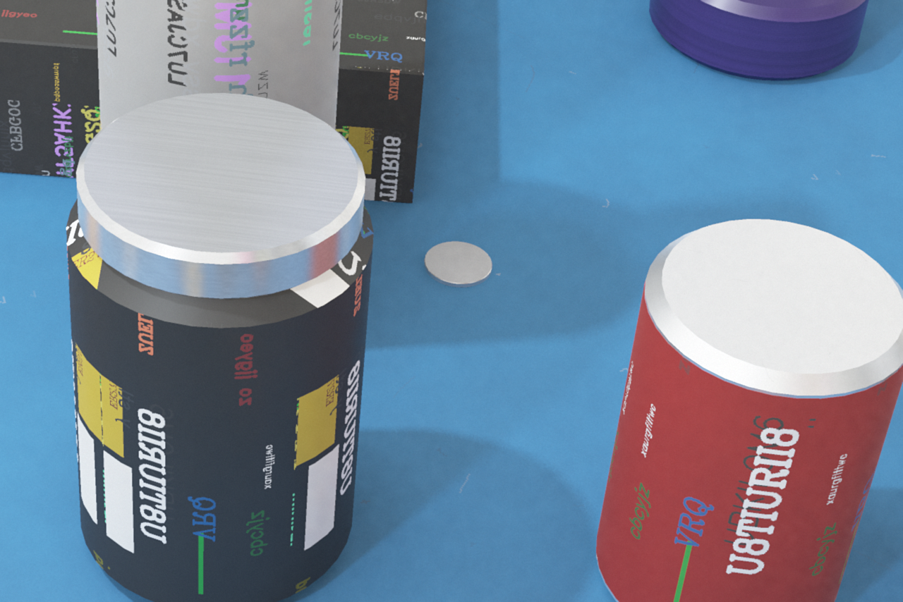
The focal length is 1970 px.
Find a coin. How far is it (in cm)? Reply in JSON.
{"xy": [458, 264], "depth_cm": 70.5}
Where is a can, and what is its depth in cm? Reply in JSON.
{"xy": [750, 416], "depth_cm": 51.3}
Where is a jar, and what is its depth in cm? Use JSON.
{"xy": [218, 346], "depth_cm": 50.1}
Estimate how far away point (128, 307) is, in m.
0.500
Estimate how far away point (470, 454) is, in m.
0.633
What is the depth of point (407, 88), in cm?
70.1
